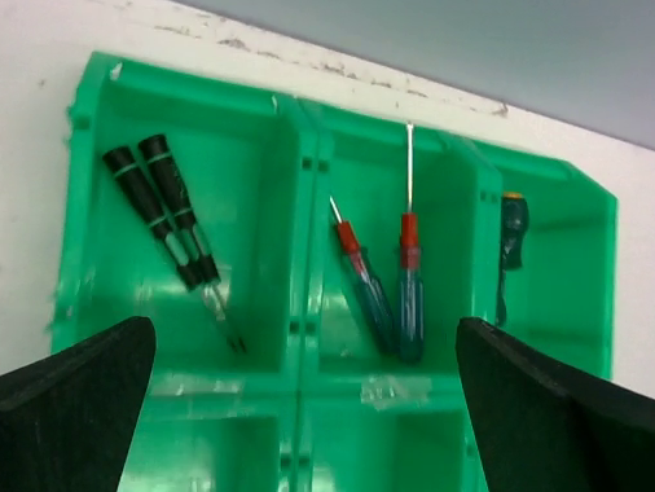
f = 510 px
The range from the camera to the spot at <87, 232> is 23.3 cm.
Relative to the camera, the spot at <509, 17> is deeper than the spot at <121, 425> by 20.7 cm.
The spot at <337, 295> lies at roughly 35.5 cm from the camera.
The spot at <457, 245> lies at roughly 33.1 cm from the camera.
